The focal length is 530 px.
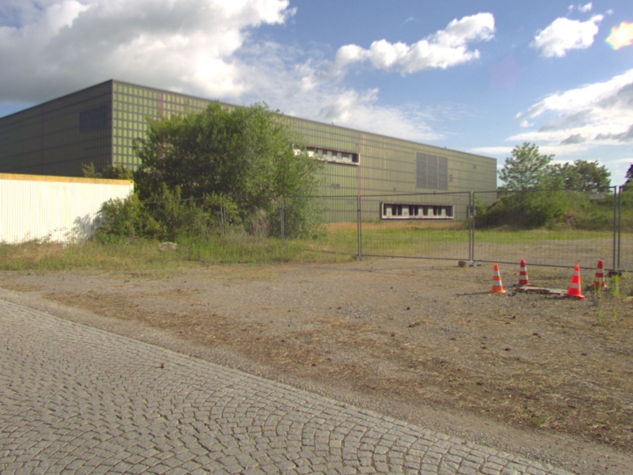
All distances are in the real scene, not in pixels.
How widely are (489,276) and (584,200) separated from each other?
5422cm

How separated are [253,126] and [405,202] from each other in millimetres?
42967

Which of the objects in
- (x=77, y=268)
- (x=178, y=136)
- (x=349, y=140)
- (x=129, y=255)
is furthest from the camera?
(x=349, y=140)

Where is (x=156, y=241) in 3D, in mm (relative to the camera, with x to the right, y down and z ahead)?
(-5954, 163, 19416)

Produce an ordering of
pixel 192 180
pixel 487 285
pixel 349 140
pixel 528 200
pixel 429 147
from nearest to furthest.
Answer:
pixel 487 285 < pixel 192 180 < pixel 528 200 < pixel 349 140 < pixel 429 147

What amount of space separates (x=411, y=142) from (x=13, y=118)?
43.7 metres

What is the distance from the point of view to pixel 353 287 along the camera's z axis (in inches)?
416

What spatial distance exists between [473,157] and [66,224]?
69.9 m

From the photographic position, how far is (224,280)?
38.0ft

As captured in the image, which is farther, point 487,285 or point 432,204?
point 432,204

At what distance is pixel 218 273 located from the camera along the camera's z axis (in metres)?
12.9

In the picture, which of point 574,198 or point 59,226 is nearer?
point 59,226

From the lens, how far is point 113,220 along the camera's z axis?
65.8ft

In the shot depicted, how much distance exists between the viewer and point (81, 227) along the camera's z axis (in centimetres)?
1914

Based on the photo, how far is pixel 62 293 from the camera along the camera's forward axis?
31.3 feet

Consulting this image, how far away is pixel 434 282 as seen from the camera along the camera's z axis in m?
11.2

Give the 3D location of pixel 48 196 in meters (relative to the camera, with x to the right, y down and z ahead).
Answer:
(-9.51, -1.38, 18.17)

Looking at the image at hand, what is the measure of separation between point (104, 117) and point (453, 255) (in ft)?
90.3

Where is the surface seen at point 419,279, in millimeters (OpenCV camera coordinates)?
(2182, 857, 11654)

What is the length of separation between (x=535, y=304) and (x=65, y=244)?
14707 millimetres

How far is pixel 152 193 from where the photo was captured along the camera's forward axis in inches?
875

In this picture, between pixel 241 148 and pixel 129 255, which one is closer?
pixel 129 255

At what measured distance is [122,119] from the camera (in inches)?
1387
